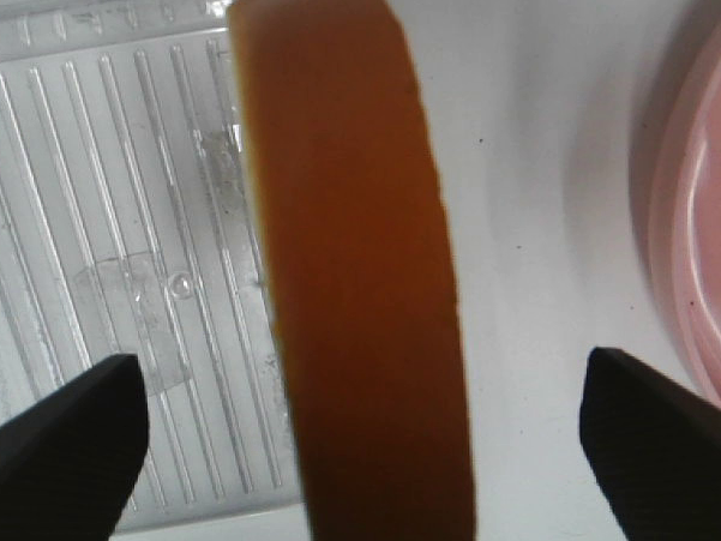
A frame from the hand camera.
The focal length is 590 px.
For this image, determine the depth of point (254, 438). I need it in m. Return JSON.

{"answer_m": 0.222}

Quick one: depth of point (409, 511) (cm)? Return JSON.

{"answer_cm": 6.8}

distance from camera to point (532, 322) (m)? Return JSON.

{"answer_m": 0.213}

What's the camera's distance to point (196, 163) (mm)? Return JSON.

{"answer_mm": 192}

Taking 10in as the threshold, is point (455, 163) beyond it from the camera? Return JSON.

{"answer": false}

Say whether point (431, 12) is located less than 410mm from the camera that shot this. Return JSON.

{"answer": true}

